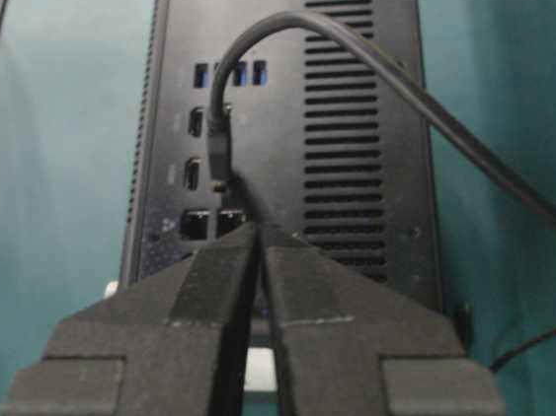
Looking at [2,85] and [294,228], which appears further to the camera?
[2,85]

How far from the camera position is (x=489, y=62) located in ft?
1.628

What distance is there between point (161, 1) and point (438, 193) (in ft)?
0.826

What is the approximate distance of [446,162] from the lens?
0.469m

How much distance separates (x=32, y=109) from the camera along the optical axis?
1.672 ft

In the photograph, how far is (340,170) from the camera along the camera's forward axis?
0.842 feet

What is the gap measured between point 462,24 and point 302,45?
11.13 inches

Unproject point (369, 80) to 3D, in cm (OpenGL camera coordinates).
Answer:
(3.8, 5.3, -26.7)

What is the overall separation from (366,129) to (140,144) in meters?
0.094

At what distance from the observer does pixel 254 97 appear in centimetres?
26.8

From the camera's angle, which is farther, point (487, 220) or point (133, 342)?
point (487, 220)

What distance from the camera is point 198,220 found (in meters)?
0.252

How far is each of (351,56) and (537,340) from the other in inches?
8.77

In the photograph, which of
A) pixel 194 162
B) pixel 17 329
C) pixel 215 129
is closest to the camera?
pixel 215 129

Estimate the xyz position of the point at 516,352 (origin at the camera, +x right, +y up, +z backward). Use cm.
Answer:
(14.7, -8.9, -39.6)

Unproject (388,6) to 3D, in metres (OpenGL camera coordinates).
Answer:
(0.047, 0.086, -0.277)

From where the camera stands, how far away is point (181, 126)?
0.268 meters

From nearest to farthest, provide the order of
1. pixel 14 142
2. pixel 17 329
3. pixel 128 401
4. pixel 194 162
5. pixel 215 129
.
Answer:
pixel 128 401, pixel 215 129, pixel 194 162, pixel 17 329, pixel 14 142

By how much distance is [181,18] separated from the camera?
285mm

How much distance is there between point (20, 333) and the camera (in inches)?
16.84

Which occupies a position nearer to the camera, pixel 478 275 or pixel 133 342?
pixel 133 342

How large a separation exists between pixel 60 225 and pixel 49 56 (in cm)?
15.7

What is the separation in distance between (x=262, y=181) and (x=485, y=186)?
254mm
